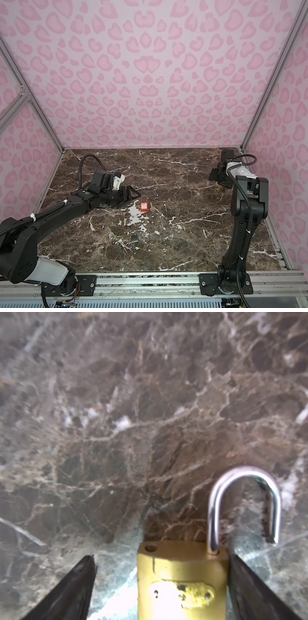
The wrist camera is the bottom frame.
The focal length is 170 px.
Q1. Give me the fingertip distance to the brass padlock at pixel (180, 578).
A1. I estimate 17 millimeters.

